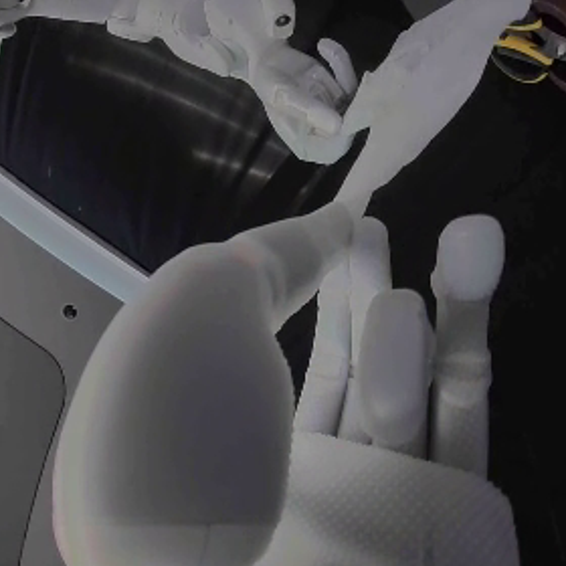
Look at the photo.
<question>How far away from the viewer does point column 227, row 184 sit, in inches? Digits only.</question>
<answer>44.9</answer>
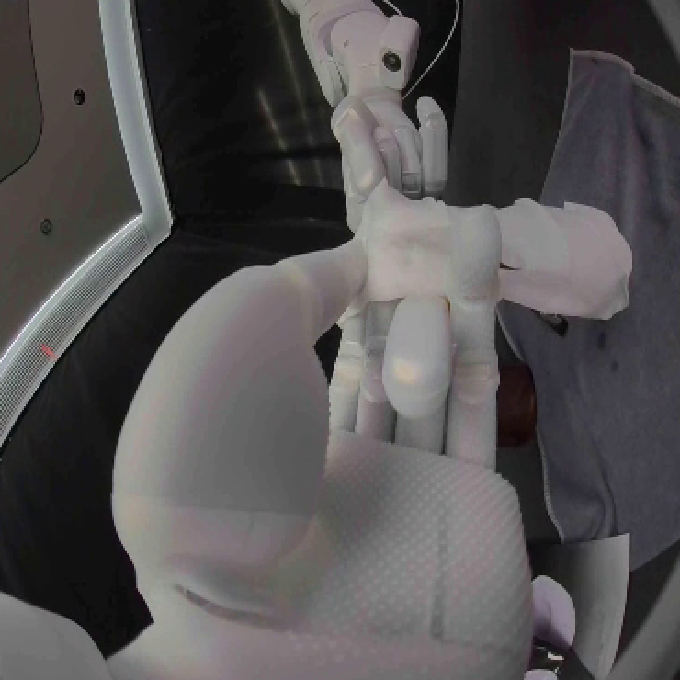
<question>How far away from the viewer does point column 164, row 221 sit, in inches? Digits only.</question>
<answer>45.8</answer>
